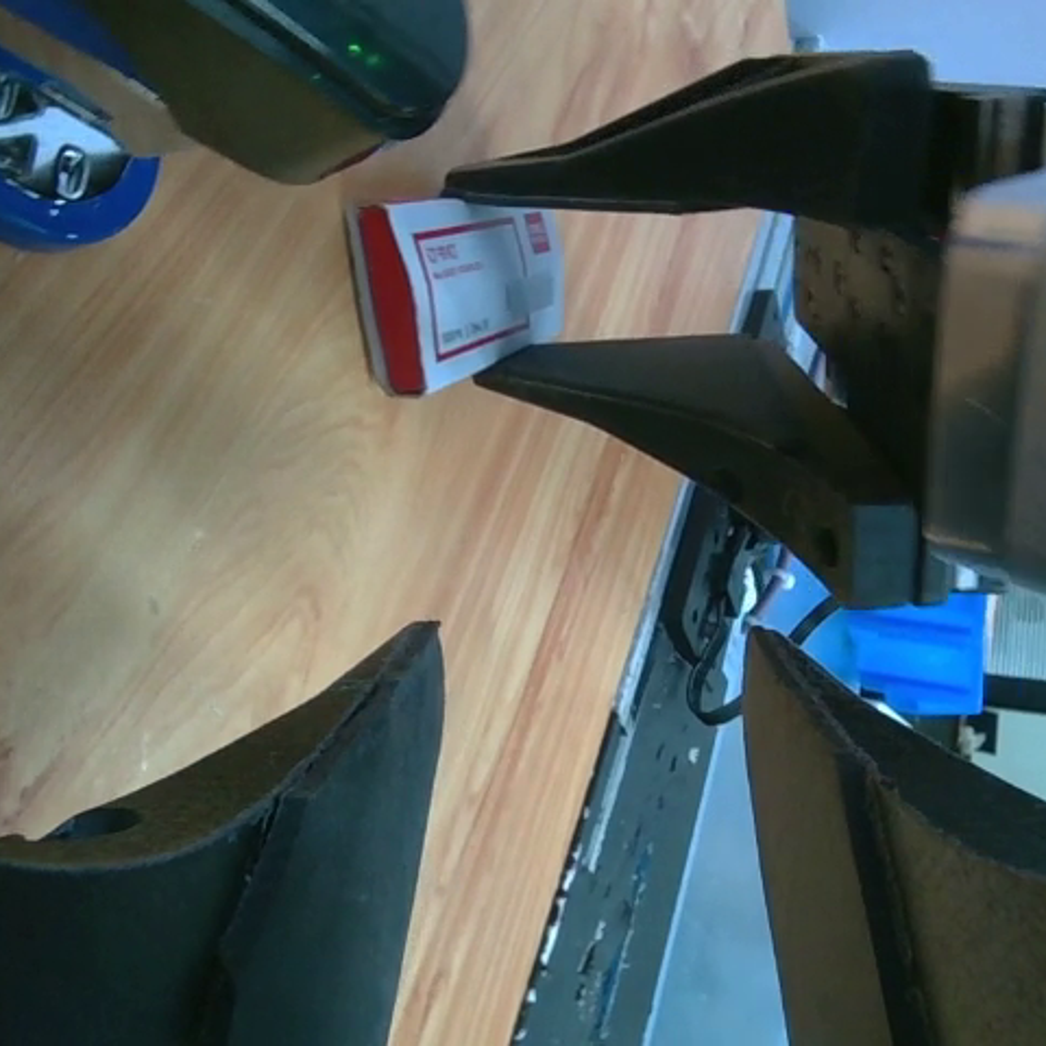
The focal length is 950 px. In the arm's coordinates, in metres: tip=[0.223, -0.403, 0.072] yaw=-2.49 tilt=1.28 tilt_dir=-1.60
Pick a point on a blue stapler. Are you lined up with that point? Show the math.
Blue stapler: at (7, 107)
Where the gripper would land if lowered vertically: (263, 612)
Gap right in the image ≈ -0.056 m
Gap up in the image ≈ 0.072 m
Image right, in the arm's axes = (cos(yaw), sin(yaw)) = (cos(-2.49), sin(-2.49)) = (-0.795, -0.606)
Image up, in the arm's axes = (-sin(yaw), cos(yaw)) = (0.606, -0.795)
Move = gap right × image right + gap up × image up = -0.056 × (-0.795, -0.606) + 0.072 × (0.606, -0.795) = (0.088, -0.023) m
New position = tip + move = (0.223, -0.403) + (0.088, -0.023) = (0.311, -0.426) m
Length of the move = √(0.088² + (-0.023)²) = 0.091 m
Lined up (within 0.02 m)? 0.091 ≥ 0.02, so no
